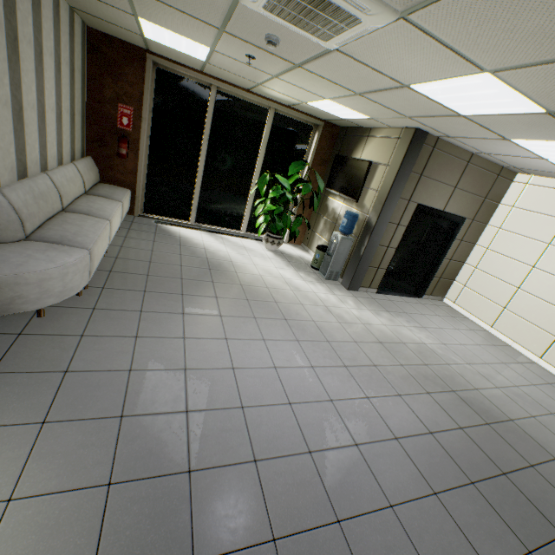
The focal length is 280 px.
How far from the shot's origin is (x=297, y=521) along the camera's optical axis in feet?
6.24

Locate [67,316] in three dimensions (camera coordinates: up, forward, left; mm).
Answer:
(-430, 3027, 2294)

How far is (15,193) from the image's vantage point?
9.71 ft

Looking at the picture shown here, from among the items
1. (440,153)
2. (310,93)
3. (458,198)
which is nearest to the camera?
(310,93)

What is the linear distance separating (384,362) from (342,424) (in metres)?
1.51

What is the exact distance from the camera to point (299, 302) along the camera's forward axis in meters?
4.92

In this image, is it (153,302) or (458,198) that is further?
(458,198)

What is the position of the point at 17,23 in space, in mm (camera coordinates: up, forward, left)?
(2673, 2924, 2737)

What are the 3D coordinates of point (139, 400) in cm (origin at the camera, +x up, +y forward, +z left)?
(-105, 238, 119)

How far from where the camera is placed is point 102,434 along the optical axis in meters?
2.05

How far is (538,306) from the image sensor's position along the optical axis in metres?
5.52

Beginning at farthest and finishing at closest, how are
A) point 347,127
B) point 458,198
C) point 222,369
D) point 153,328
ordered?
point 347,127 → point 458,198 → point 153,328 → point 222,369

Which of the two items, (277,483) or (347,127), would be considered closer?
(277,483)

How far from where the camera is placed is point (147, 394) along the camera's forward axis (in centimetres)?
246

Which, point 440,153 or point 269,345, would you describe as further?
point 440,153

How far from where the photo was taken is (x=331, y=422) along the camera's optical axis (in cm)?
274

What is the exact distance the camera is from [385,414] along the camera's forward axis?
9.97 ft

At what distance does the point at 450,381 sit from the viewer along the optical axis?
13.1 feet

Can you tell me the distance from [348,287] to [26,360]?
526 centimetres

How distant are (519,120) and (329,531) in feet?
14.7

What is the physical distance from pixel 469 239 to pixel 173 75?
756cm

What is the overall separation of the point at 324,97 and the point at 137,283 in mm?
4334

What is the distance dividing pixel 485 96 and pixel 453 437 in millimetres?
3596
